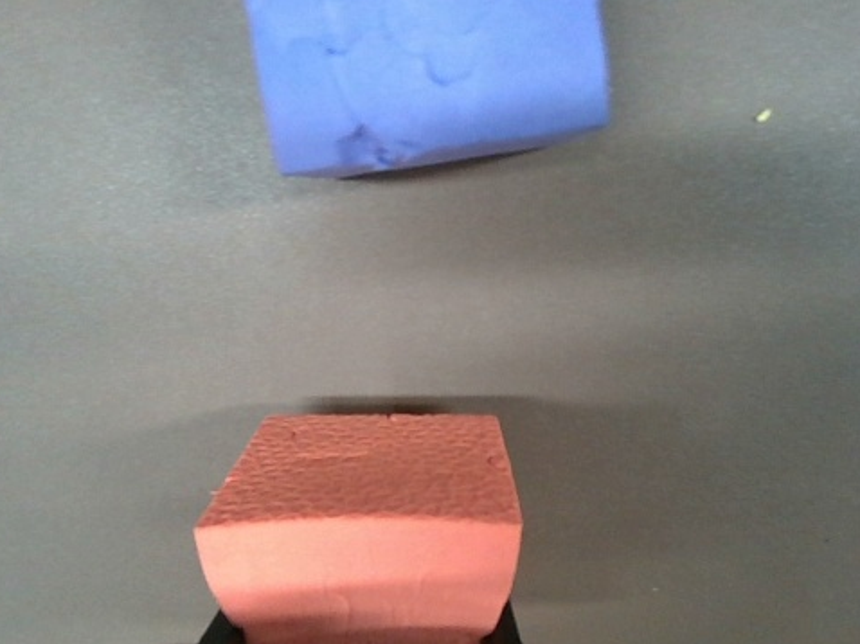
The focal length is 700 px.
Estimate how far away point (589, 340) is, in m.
0.193
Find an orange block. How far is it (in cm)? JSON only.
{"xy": [358, 538], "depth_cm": 12.7}
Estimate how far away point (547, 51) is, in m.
0.120
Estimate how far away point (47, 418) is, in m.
0.207
